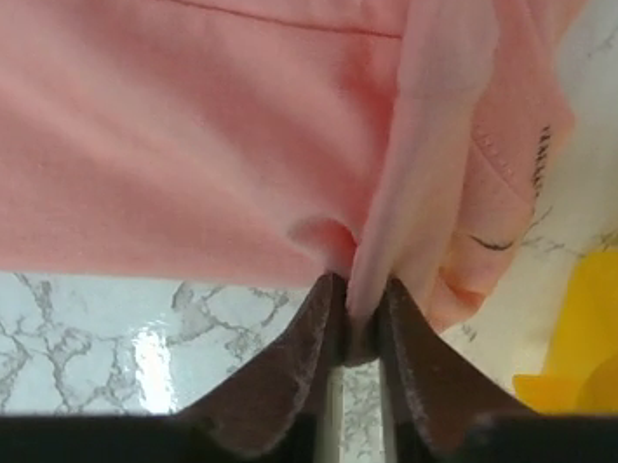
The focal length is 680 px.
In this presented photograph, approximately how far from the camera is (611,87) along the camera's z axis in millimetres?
147

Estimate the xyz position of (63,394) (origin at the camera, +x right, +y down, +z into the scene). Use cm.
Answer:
(-7.0, 4.7, 20.4)

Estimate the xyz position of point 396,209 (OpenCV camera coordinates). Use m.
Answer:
(0.019, -0.005, 0.144)

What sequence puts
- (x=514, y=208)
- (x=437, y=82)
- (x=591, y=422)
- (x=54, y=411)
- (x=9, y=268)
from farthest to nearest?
(x=54, y=411), (x=9, y=268), (x=514, y=208), (x=437, y=82), (x=591, y=422)

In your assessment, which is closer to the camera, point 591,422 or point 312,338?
point 591,422

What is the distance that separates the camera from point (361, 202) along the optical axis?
0.15 metres

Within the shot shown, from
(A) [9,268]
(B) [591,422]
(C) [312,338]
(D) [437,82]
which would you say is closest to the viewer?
(B) [591,422]

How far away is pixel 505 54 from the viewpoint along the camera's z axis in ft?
0.45

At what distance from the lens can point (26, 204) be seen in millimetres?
162

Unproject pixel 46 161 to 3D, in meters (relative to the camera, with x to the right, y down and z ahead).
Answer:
(-0.059, -0.016, 0.157)

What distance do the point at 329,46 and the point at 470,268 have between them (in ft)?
0.21

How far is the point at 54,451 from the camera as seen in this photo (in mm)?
35

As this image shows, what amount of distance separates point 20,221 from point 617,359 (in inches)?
5.25

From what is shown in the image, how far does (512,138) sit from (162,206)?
3.23 inches

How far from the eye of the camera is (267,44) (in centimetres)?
14.2

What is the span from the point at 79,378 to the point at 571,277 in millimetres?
139

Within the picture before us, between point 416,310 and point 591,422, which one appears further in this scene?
point 416,310

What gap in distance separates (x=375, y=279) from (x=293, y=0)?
2.38 inches

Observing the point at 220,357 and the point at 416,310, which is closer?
the point at 416,310

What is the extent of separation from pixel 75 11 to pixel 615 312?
0.426 ft

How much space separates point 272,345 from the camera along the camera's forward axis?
106 mm

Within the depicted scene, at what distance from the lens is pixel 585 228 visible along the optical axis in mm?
166

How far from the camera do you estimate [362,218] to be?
0.15m
